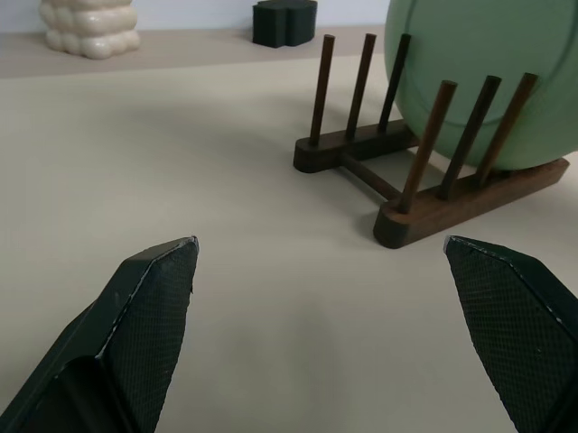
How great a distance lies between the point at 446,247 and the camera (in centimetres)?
10.4

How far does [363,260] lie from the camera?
0.196 metres

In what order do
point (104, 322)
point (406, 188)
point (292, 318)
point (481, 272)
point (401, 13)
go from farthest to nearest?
point (401, 13) > point (406, 188) > point (292, 318) > point (481, 272) > point (104, 322)

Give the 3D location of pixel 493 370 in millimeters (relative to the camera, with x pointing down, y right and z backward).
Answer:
(35, 46, -80)

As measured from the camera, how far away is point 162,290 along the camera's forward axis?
77mm

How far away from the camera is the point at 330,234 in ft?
0.689

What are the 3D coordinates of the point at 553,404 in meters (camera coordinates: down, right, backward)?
(0.033, 0.046, -0.062)

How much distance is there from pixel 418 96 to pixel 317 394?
230 mm

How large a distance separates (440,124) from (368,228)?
0.074 meters

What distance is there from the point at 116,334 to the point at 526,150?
0.254 meters

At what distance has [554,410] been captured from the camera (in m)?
0.062

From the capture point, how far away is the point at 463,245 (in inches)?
3.68

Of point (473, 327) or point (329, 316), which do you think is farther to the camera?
point (329, 316)

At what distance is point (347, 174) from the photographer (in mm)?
274

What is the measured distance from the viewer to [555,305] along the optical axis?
0.063 meters

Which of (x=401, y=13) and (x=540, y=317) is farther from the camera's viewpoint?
(x=401, y=13)

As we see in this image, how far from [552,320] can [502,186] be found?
0.717 ft
